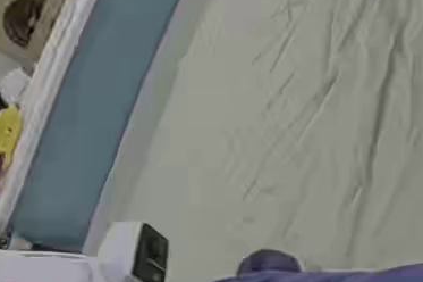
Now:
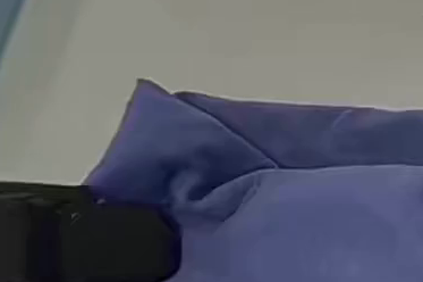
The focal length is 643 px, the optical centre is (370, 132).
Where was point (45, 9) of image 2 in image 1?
[131, 148]
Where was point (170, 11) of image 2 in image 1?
[187, 154]
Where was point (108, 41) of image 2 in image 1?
[157, 175]
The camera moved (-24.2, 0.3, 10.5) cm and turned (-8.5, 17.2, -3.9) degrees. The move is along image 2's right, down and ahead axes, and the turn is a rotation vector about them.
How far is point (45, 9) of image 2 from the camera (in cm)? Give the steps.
In image 1: (131, 148)
Lens distortion: too large to triangulate
Estimated depth: about 66.0 cm
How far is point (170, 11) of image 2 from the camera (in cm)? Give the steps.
In image 1: (187, 154)
Lens distortion: too large to triangulate
Estimated depth: about 50.7 cm
